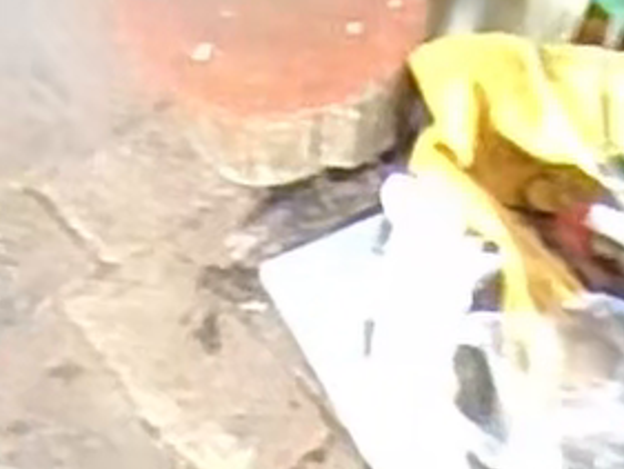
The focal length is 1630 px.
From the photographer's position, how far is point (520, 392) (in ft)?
3.930

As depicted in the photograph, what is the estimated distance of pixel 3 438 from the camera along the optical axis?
1273 mm

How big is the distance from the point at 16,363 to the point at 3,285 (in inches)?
2.99

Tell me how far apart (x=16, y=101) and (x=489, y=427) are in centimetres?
52.8

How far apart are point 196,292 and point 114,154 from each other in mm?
166

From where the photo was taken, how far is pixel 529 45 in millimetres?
1313

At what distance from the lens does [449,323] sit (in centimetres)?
127.1

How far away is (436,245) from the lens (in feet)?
4.228

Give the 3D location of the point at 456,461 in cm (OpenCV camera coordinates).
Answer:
(11.0, 17.2, 124.2)

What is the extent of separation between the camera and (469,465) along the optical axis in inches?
48.50

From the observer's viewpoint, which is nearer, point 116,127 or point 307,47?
point 307,47

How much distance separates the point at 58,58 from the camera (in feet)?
4.846

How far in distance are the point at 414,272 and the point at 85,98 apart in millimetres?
359

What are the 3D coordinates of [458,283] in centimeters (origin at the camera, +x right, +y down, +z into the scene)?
(11.5, 3.8, 127.7)

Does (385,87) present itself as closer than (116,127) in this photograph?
Yes

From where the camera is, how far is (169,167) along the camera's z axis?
1.419m

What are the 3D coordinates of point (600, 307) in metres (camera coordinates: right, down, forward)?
(0.217, 0.055, 1.229)

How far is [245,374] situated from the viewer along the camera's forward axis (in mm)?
1292

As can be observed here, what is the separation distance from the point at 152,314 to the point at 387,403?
208 mm

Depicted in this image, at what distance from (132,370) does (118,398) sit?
0.026 metres
